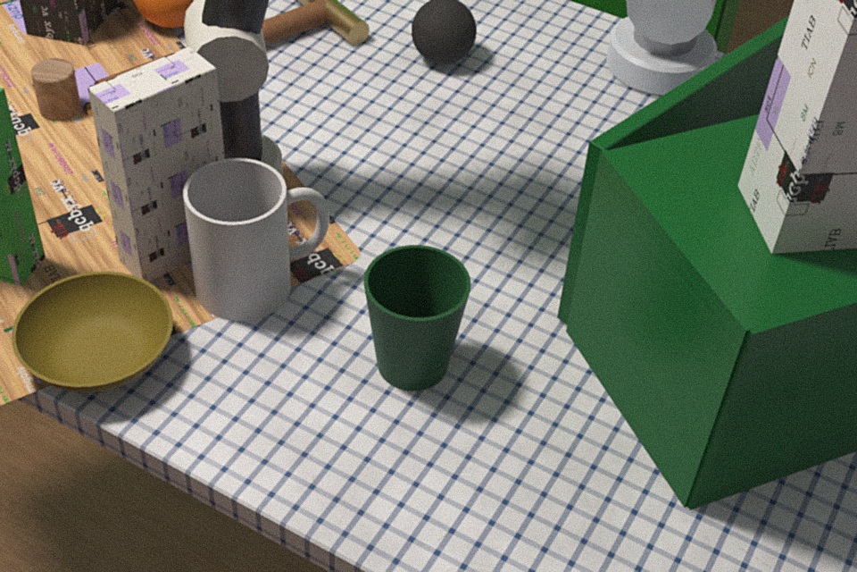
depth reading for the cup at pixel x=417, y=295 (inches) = 36.5
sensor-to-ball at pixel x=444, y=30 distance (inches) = 46.5
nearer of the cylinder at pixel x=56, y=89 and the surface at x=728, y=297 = surface at x=728, y=297
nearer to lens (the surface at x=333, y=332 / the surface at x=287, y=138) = surface at x=333, y=332
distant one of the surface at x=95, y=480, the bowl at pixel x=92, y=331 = surface at x=95, y=480
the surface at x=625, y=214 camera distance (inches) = 32.6
